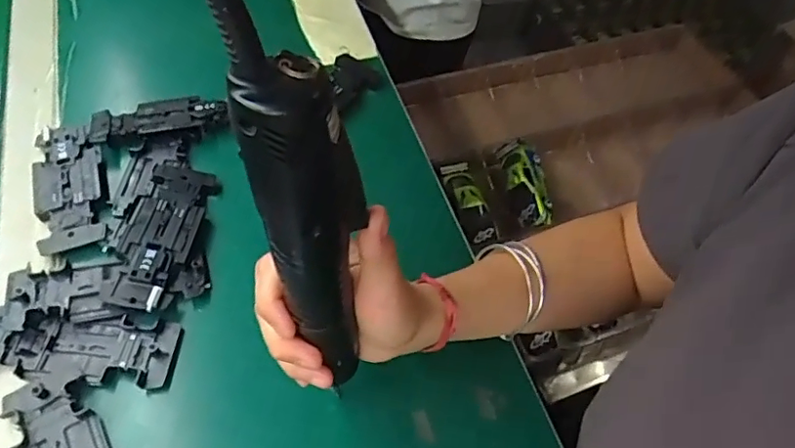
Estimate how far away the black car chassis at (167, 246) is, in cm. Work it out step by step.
Edge pixels: (181, 165), (149, 312)
Physical size ≈ 11.1 cm
Apparent size = √((181 - 149)² + (312 - 165)²) = 150 px
Focal length ≈ 570 px
Distance = focal length · physical size / apparent size = 570 · 11.1 / 150 = 42.2 cm
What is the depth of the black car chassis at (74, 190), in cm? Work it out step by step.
Edge pixels: (63, 128), (73, 249)
Physical size ≈ 9.5 cm
Apparent size = √((73 - 63)² + (249 - 128)²) = 121 px
Distance = focal length · physical size / apparent size = 570 · 9.5 / 121 = 44.8 cm
